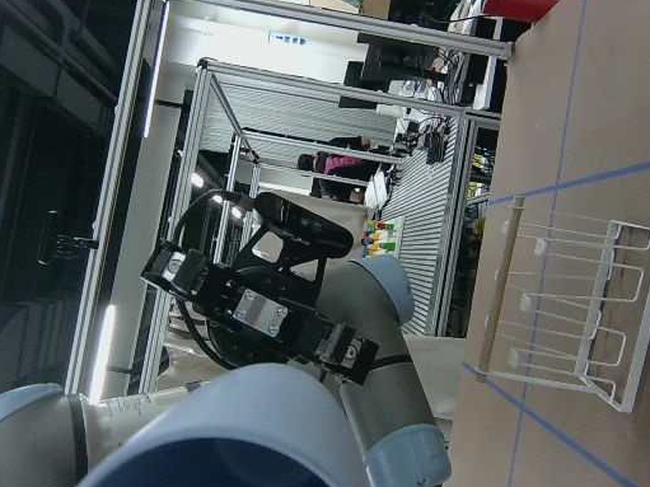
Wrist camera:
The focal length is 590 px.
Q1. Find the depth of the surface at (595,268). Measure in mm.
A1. 869 mm.

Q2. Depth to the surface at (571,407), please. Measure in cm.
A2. 87.5 cm.

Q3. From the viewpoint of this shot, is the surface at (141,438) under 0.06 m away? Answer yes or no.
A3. No.

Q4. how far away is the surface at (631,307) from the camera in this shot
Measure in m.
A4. 0.760 m.

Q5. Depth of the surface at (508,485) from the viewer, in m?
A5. 1.057 m.

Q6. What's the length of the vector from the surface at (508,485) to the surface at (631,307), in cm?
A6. 46.2 cm.

